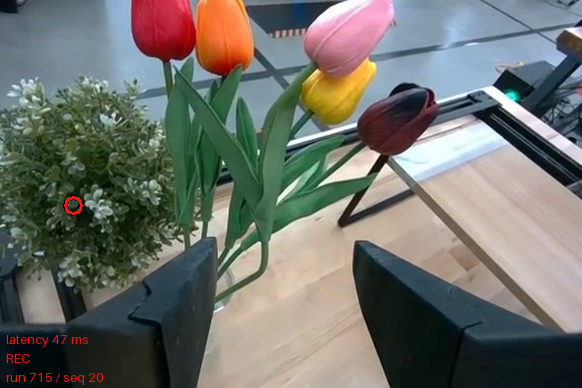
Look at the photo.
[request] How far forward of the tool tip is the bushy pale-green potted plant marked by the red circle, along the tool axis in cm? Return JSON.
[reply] {"estimate_cm": 13.1}
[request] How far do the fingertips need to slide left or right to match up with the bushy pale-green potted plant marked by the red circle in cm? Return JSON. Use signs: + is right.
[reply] {"right_cm": -14.1}
